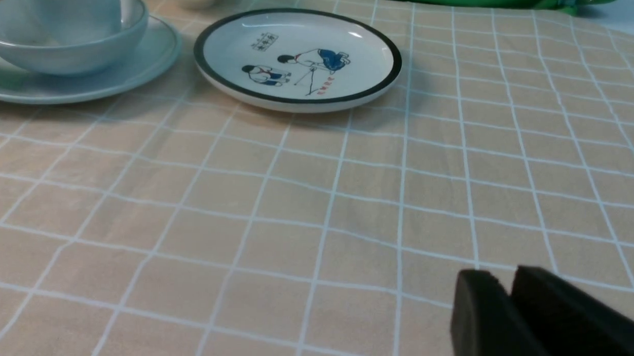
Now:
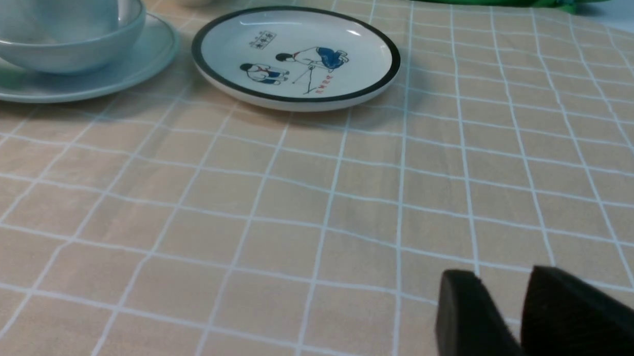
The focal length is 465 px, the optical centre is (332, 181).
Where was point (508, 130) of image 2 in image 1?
[510, 131]
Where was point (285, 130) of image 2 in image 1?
[286, 131]
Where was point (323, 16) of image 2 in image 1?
[325, 18]
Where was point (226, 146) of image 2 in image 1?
[228, 147]
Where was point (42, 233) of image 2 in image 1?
[45, 233]
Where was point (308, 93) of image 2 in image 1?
[309, 94]
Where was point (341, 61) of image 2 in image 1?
[343, 63]
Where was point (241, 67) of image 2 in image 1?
[243, 69]
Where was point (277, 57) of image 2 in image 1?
[278, 58]
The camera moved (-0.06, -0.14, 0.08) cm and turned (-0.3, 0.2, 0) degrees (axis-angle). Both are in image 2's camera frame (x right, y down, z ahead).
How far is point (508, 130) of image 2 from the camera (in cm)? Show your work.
Same point in image 1: (510, 131)
Lens distortion: small
Without the rotation = (510, 131) rotated by (0.3, -0.2, 0) degrees = (508, 129)
Shift in y = 129 − 130 = -1 px, too small to triangulate
Estimated depth ≈ 41.2 cm
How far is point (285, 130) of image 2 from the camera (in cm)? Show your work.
Same point in image 1: (286, 131)
Lens distortion: small
Without the rotation = (286, 131) rotated by (0.3, -0.2, 0) degrees = (284, 129)
Shift in x = 284 − 285 = -1 px, too small to triangulate
Estimated depth ≈ 38.0 cm
